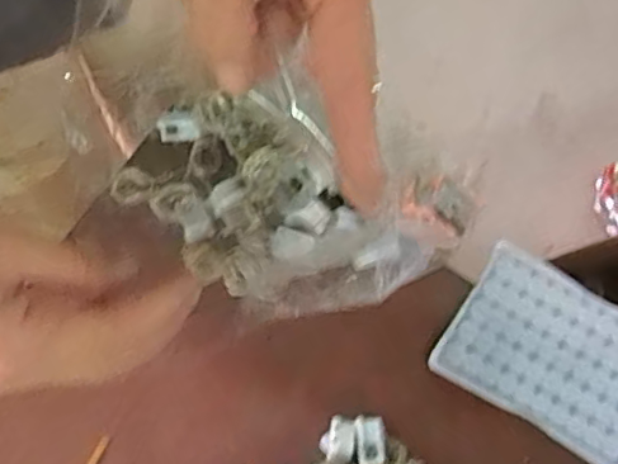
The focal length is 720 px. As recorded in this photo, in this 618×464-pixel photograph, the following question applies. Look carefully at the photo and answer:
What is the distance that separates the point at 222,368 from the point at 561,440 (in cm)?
20.5

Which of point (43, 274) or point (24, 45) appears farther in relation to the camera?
point (24, 45)

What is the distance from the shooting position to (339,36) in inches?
9.43

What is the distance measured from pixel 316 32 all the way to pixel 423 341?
0.259 meters

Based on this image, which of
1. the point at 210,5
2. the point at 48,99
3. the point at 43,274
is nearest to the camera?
the point at 210,5

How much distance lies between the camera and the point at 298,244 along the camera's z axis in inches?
16.66

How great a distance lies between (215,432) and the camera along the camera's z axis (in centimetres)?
42.4

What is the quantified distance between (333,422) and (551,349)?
14.4cm

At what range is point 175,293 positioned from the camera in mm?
301

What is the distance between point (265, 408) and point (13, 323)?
19.7 centimetres

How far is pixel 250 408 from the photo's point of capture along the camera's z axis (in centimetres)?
43.0

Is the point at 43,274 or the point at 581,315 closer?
the point at 43,274

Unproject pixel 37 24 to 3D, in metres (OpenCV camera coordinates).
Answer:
(-0.140, -0.106, 0.367)

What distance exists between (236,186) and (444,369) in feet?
0.551

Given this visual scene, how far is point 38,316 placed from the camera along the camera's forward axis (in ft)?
0.898

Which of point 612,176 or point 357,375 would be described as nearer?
point 357,375

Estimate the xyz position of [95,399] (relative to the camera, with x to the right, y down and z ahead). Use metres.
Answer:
(-0.129, 0.102, 0.427)

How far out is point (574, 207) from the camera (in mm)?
1288

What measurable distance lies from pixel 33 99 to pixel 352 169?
28.9 centimetres

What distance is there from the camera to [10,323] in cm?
26.8

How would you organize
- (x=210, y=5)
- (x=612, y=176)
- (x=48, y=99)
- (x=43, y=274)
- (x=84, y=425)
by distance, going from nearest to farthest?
1. (x=210, y=5)
2. (x=43, y=274)
3. (x=84, y=425)
4. (x=48, y=99)
5. (x=612, y=176)

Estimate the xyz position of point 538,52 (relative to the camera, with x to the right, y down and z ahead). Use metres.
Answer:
(0.420, -0.329, 1.369)

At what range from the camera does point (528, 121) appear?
1.360 m
